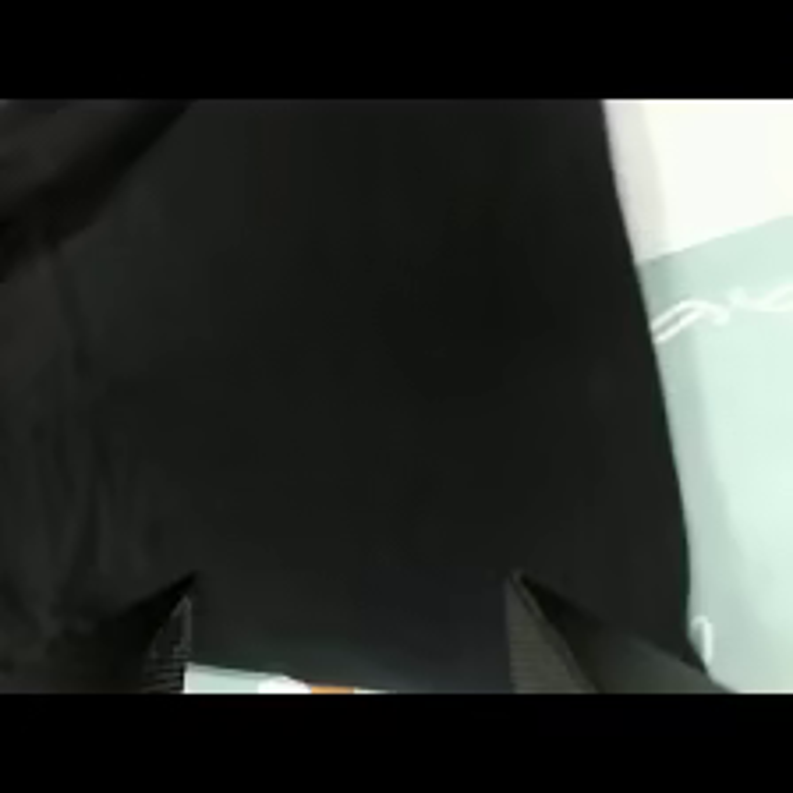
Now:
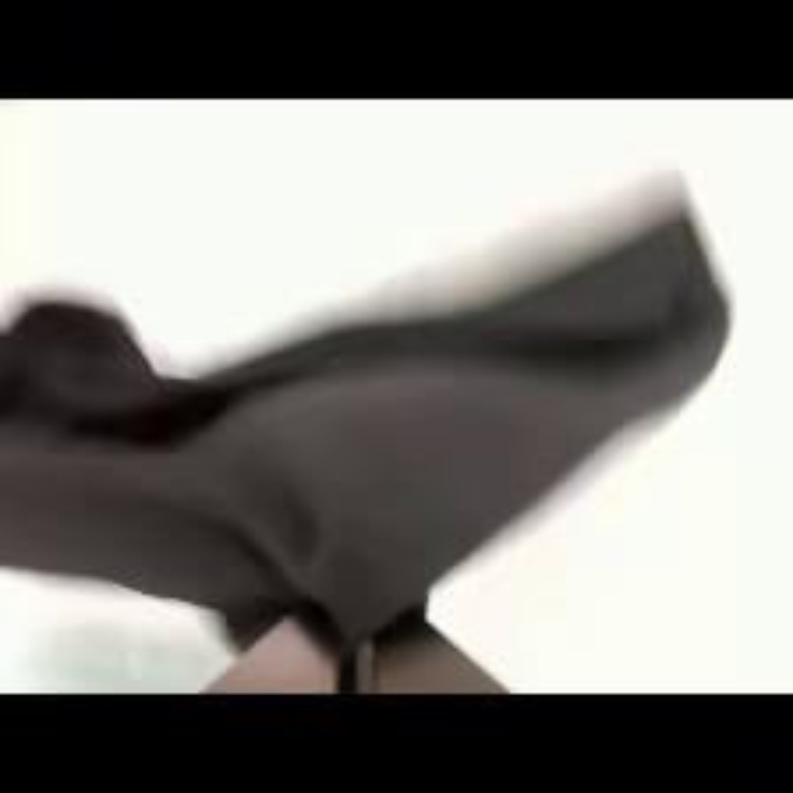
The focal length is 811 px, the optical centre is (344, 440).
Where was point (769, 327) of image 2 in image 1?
out of view
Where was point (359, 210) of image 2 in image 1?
out of view
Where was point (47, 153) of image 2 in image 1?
out of view
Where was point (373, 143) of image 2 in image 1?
out of view
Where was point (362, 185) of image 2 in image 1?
out of view
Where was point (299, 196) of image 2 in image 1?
out of view
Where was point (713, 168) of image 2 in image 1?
out of view
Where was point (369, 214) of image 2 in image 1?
out of view
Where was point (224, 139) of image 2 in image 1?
out of view
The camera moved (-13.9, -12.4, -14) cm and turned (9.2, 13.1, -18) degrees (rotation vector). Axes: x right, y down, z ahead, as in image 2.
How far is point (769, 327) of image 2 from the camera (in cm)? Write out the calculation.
Same point in image 1: out of view, so can't triangulate
Estimated depth ~ 39.4 cm
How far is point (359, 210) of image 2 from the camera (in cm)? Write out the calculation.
Same point in image 1: out of view, so can't triangulate
Estimated depth ~ 51.0 cm
